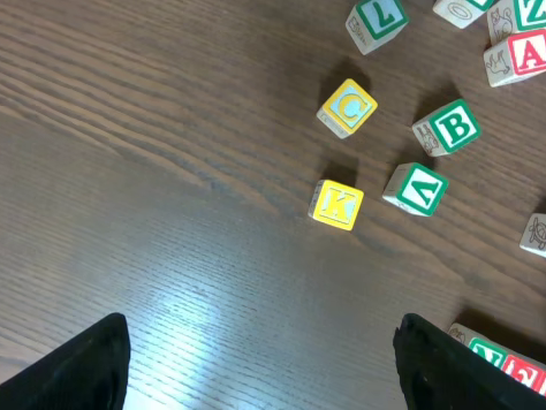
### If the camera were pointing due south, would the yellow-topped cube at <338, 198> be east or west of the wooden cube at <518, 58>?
east

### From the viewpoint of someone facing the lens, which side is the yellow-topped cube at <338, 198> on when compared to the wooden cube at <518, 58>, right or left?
right

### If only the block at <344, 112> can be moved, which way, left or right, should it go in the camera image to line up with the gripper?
left

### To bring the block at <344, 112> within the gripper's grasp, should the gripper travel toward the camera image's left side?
no

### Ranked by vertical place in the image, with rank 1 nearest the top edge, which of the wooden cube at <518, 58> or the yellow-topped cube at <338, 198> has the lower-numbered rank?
the wooden cube

